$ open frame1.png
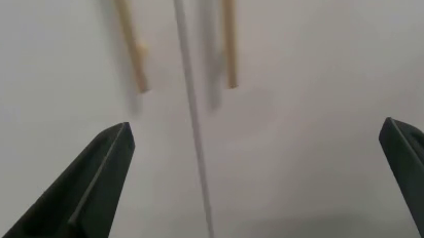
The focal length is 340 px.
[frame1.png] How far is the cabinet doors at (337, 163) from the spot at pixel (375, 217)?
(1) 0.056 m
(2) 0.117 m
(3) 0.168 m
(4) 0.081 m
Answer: 3
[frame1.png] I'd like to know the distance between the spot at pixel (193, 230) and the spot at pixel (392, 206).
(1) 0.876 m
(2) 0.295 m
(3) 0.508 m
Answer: 2
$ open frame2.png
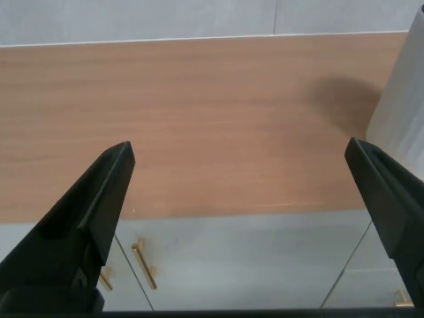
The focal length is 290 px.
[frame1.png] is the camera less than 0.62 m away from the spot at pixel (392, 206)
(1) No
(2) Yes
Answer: 2
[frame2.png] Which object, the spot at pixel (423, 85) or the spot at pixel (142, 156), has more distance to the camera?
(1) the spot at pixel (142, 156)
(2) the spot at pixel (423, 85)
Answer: 1
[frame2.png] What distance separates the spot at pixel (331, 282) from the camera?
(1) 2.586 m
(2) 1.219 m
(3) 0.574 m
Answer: 3
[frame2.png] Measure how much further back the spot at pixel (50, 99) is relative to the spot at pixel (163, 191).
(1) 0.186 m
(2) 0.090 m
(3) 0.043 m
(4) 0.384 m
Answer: 1
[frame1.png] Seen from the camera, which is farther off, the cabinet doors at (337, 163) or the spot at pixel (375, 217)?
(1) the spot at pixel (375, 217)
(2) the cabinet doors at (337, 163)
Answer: 1
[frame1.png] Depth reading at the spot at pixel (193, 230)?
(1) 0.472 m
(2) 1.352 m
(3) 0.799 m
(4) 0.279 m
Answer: 1
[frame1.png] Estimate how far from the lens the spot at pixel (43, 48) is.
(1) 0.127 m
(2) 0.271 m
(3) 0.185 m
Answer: 2
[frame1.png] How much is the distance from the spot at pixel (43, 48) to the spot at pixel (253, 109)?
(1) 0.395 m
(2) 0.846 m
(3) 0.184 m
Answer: 3
